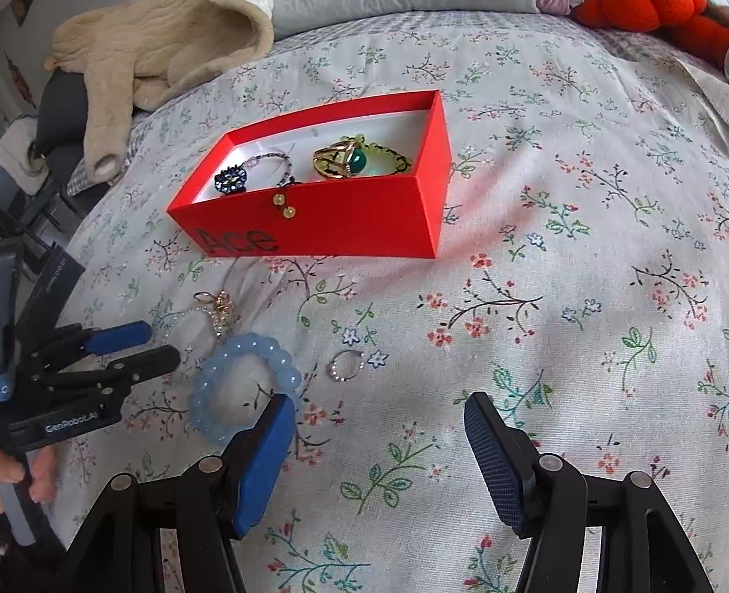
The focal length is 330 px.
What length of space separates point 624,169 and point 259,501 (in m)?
0.280

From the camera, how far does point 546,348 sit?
132 mm

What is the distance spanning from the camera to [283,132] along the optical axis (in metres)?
0.225

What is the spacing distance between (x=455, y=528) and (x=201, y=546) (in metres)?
0.097

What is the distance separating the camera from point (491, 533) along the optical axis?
0.097 m

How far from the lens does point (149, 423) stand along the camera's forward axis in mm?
172

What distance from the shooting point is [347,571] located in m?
0.098

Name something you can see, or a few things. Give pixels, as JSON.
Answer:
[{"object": "orange plush", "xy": [641, 0]}, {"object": "blue bracelet", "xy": [245, 388]}, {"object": "beige blanket", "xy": [166, 38]}, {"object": "silver ring", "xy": [344, 365]}]

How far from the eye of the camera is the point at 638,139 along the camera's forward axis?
180 millimetres

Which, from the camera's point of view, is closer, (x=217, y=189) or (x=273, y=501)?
(x=273, y=501)

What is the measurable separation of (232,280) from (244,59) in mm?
458

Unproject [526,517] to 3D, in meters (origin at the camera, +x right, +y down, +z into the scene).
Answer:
(0.037, 0.050, 0.057)

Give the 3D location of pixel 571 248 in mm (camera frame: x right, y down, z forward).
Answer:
(111, -27, 152)

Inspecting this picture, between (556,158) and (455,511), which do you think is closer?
(455,511)

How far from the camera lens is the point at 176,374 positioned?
0.193 m

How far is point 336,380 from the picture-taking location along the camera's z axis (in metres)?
0.153

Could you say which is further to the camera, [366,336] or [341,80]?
[341,80]

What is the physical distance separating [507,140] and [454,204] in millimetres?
84
